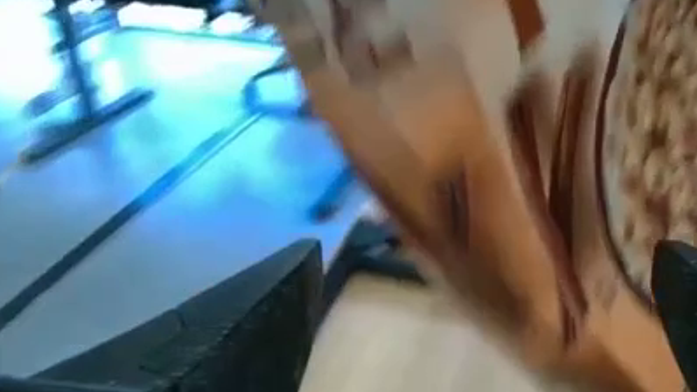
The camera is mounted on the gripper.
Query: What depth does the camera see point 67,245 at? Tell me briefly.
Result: Roughly 2.18 m.
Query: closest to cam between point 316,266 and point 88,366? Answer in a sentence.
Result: That's point 88,366.
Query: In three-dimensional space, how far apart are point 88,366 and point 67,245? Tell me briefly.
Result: About 2.33 m apart.
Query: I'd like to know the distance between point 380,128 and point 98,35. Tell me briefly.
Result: approx 4.39 m
